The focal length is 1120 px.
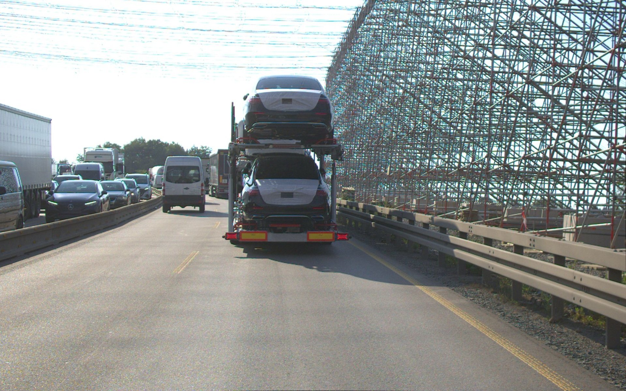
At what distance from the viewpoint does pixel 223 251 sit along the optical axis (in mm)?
23874

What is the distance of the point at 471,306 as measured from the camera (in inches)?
545

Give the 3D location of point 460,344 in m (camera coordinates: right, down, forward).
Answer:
(1.41, 1.44, 10.54)

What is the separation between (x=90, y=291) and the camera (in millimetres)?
15169

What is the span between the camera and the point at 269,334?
11.3m

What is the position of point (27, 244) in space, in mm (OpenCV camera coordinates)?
(-5655, 1041, 22256)

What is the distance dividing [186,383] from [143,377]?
375mm

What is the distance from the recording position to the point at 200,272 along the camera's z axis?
60.3 ft

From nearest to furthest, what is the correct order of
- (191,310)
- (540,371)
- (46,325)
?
(540,371) < (46,325) < (191,310)

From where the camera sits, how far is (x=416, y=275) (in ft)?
59.9

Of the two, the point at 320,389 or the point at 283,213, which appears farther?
the point at 283,213

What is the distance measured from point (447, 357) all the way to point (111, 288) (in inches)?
280

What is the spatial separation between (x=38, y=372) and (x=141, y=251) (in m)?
14.9

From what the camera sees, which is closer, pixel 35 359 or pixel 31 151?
pixel 35 359

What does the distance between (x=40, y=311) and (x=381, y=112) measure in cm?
6676

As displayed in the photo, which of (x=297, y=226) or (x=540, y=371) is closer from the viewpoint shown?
(x=540, y=371)

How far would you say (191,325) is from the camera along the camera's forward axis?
38.1 feet

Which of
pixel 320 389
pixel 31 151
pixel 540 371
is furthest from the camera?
pixel 31 151

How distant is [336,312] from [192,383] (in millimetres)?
4727

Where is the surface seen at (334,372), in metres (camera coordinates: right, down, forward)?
(0.19, 1.44, 8.92)

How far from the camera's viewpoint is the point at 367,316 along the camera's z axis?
41.5 ft

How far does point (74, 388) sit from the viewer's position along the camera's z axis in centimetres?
820

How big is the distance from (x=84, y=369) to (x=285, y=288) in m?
7.22
